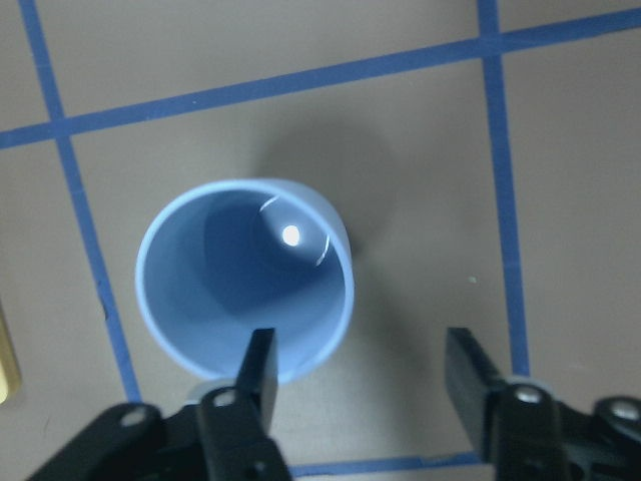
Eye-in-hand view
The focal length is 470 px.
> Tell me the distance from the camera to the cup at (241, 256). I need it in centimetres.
26.0 centimeters
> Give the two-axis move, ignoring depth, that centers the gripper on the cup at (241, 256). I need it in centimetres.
left: 6.2 centimeters; up: 0.8 centimeters
